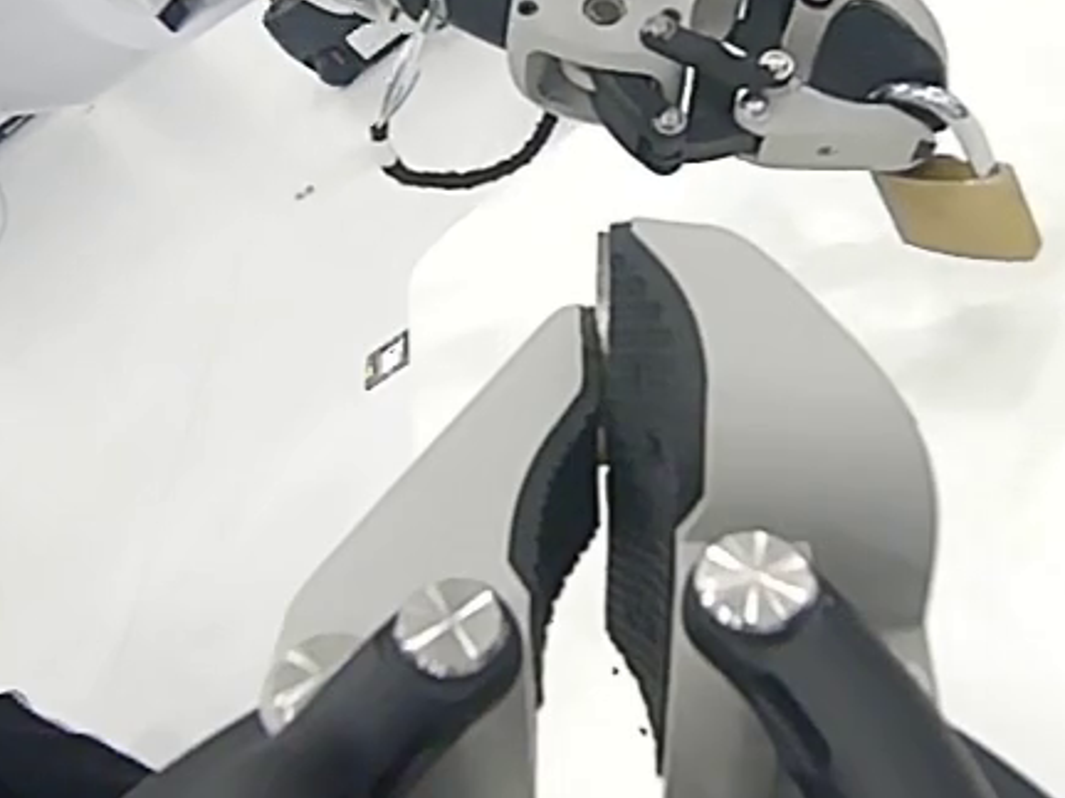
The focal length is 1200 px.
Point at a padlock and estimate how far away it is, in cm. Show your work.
Pixel: (964, 213)
Opposite edges: (880, 192), (1036, 221)
Apparent size = sqrt((1036 - 880)^2 + (221 - 192)^2) = 159 px
Actual size: about 4.4 cm
Depth = focal length * actual size / apparent size = 1200 * 4.4 / 159 = 33.2 cm
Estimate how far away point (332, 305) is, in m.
2.760
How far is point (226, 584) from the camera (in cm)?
219.0
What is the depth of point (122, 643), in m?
2.299
